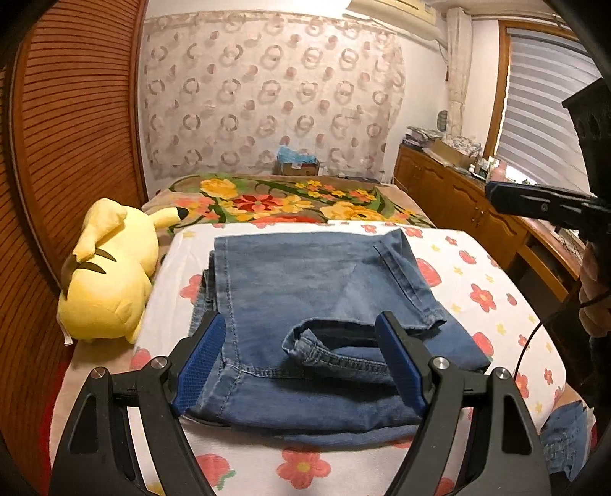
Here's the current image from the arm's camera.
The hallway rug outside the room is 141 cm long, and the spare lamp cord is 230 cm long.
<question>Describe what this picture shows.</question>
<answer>A black two-jawed gripper reaches toward folded denim on a flower-patterned surface in a bedroom, with a yellow plush toy off to the left.</answer>
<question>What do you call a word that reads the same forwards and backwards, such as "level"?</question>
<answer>A word that reads the same in both directions is called a palindrome.</answer>
<question>Judging by depth only, is the point at 104,242 nearer to the viewer than the point at 471,299?</question>
<answer>No.</answer>
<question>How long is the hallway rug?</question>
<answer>The hallway rug is 141 cm long.</answer>
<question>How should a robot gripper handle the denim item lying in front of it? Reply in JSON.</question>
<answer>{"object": "denim item", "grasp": "pinch a folded edge between the two jaws", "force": "gentle but firm", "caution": "lift slowly so the cloth does not slip or unfold"}</answer>
<question>Roughly how far is the yellow plush toy at 111,275 from the floral sheet at 497,290 in the actual scene in inches? Digits only.</question>
<answer>30.1</answer>
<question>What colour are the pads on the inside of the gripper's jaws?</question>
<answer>Blue</answer>
<question>Which has more distance from the camera: the floral sheet at 497,290 or the folded pants at 317,301?</question>
<answer>floral sheet</answer>
